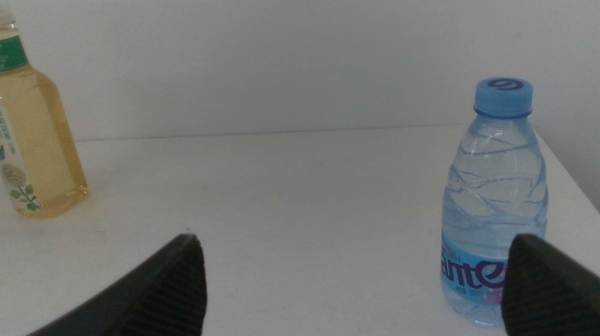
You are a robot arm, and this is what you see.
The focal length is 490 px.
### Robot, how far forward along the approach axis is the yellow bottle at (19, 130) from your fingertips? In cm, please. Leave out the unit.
33.0

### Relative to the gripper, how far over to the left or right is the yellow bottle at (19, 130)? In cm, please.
left 29.3

